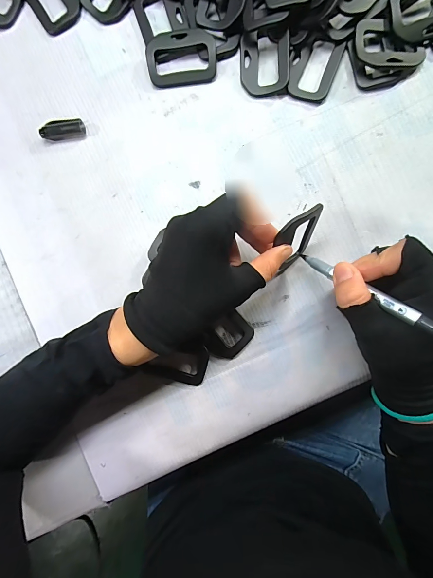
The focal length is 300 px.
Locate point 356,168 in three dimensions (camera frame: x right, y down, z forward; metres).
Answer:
(0.122, -0.104, 0.256)

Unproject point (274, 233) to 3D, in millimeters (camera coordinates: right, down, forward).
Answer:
(41, -39, 210)

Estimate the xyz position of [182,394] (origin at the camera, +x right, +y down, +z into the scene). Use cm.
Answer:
(-3.1, 9.5, 26.8)

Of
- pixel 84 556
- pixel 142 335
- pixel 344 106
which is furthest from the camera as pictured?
pixel 84 556

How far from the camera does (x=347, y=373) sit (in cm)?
26.3

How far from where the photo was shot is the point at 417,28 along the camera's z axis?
24.1 cm

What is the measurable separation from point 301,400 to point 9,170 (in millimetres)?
342

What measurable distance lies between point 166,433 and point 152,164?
0.244m

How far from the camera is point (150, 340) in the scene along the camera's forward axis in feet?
0.634

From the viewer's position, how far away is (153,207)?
0.270m

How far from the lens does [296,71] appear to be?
10.21 inches

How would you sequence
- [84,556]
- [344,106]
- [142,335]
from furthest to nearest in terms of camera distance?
1. [84,556]
2. [344,106]
3. [142,335]

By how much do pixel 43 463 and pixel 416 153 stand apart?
1.417 feet

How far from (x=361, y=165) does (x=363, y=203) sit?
3.4 cm

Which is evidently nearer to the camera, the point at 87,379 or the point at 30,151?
the point at 87,379

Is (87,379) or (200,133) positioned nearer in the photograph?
(87,379)

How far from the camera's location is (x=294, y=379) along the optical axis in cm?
26.3

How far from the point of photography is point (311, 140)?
258 mm

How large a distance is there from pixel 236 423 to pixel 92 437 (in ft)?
0.440

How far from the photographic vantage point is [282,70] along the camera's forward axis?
0.254 meters

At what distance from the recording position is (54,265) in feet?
0.896

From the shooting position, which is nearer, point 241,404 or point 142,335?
point 142,335

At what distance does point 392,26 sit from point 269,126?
122 mm
